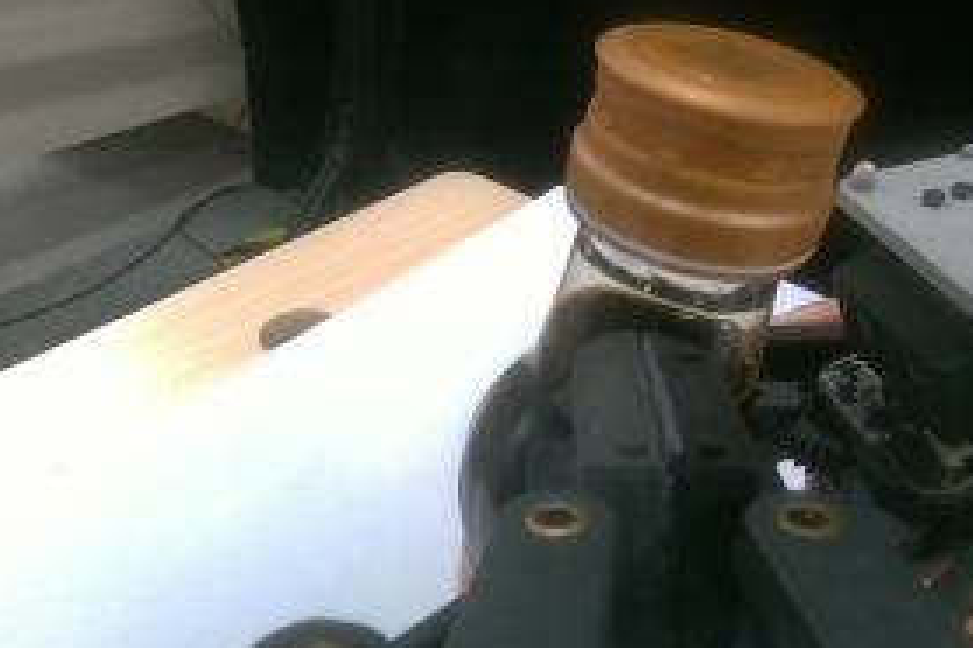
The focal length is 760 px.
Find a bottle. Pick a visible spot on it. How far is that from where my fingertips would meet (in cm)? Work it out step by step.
Where the fingertips would meet: at (628, 401), depth ~ 11.4 cm
Bottle: at (708, 134), depth ~ 10.0 cm
Ahead = object depth - fingertip depth = 10.0 - 11.4 = -1.4 cm
Right of the fingertips ~ 0.9 cm
Down from the fingertips ~ -3.6 cm
Straight-line distance = sqrt(ahead**2 + right**2 + down**2) = sqrt((-1.4)**2 + 0.9**2 + (-3.6)**2) = 4.0 cm
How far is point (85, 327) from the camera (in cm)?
134.8
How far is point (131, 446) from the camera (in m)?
0.34
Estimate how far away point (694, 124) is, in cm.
9.9
